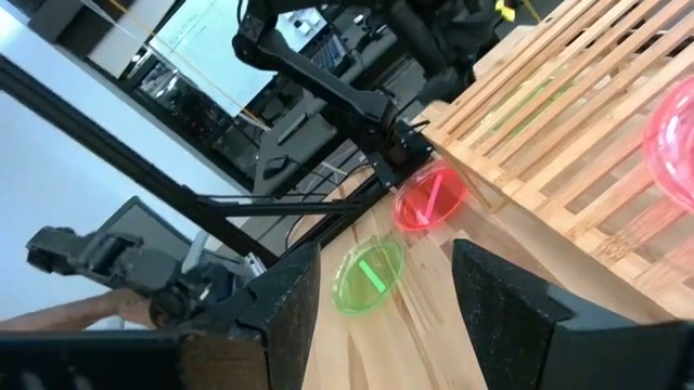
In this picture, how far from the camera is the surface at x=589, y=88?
~29.8 cm.
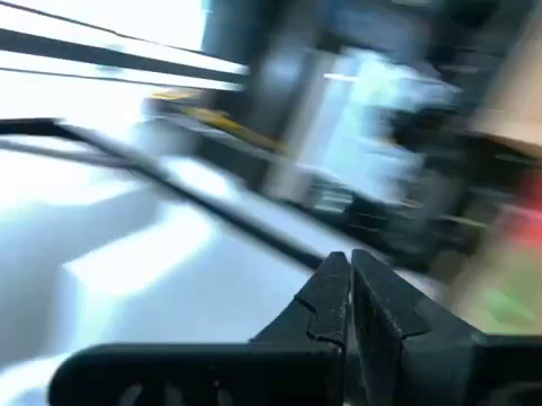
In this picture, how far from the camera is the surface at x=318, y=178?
~383.8 cm.
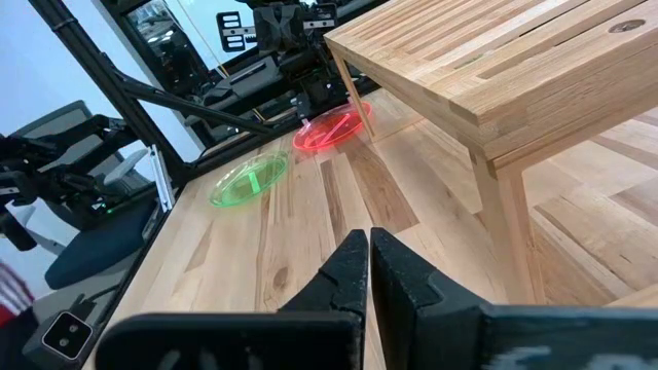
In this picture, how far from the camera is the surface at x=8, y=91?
~242.0 cm.
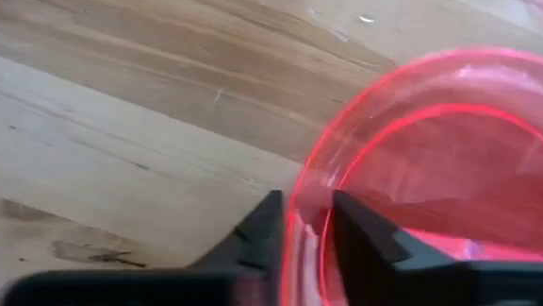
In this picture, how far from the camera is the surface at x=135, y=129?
~10.7 cm.
